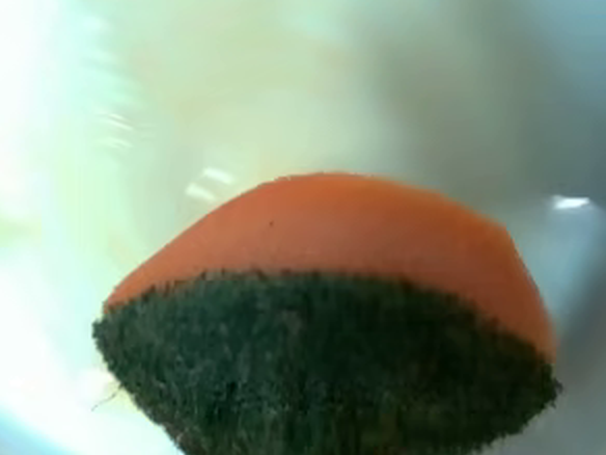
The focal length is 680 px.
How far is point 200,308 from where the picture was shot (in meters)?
0.078

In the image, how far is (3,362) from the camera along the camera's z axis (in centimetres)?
14.1

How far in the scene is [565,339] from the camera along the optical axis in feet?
0.512

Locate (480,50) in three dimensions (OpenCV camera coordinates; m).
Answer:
(0.036, -0.035, 0.135)

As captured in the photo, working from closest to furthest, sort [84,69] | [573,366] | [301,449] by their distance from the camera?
[301,449] < [84,69] < [573,366]

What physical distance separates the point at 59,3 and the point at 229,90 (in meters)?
0.035

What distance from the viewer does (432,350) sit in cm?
7.8

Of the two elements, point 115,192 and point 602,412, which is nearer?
point 115,192

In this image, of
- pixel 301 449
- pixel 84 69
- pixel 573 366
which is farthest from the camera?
pixel 573 366

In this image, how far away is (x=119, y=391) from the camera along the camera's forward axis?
14.6 cm

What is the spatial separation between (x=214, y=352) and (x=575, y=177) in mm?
100

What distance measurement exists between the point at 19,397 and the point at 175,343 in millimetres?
82

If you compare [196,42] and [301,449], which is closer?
[301,449]

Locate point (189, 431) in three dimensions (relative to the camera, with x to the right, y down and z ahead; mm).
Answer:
(-13, 23, 78)

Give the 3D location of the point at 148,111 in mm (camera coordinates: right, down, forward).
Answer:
(-30, -22, 131)

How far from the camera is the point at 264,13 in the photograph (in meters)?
0.128

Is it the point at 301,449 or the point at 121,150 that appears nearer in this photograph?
the point at 301,449

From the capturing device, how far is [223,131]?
13.3 centimetres

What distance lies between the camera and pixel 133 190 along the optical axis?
13.4cm

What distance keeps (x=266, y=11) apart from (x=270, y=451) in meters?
0.086

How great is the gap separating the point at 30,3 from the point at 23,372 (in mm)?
75

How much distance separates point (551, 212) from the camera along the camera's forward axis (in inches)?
5.77
